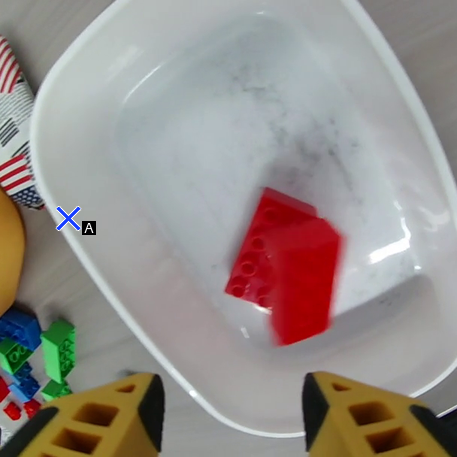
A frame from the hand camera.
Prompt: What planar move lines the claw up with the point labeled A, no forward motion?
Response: Left 84 mm; up 28 mm

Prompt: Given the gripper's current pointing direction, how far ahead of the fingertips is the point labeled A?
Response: 67 mm

